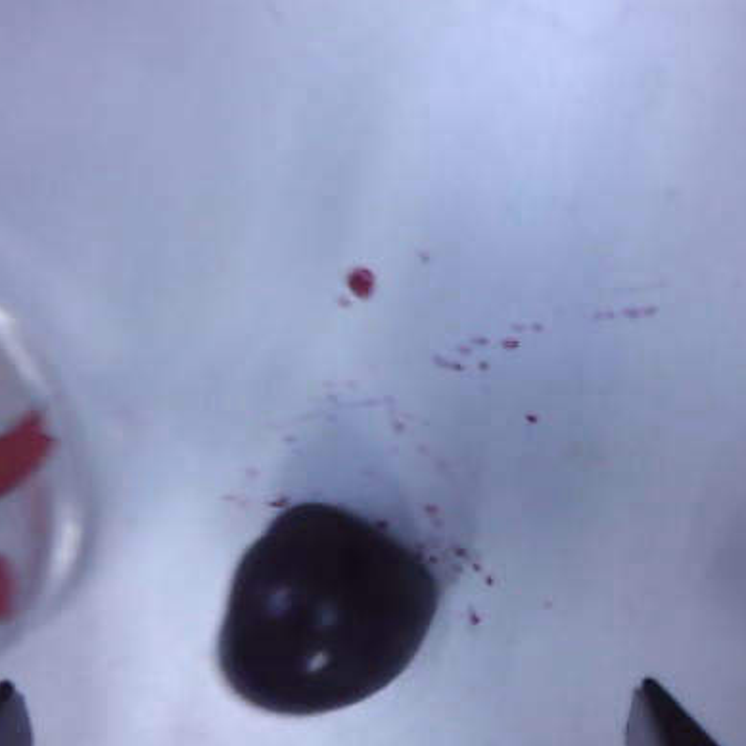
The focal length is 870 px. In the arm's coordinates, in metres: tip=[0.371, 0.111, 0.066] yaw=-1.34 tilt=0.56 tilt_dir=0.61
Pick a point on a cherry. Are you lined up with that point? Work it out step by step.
Cherry: pixel (325, 608)
Spot straight below the gripper: (366, 638)
Error right in the image ≈ -0.004 m
Error up in the image ≈ 0.003 m
Image right, in the arm's axes = (cos(yaw), sin(yaw)) = (cos(-1.34), sin(-1.34)) = (0.229, -0.973)
Image up, in the arm's axes = (-sin(yaw), cos(yaw)) = (0.973, 0.229)
Move = error right * image right + error up * image up = -0.004 * (0.229, -0.973) + 0.003 * (0.973, 0.229) = (0.002, 0.005) m
New position = tip + move = (0.371, 0.111) + (0.002, 0.005) = (0.373, 0.116) m
Length of the move = sqrt(0.002^2 + 0.005^2) = 0.005 m
Lined up (within 0.02 m)? 0.005 < 0.02, so yes
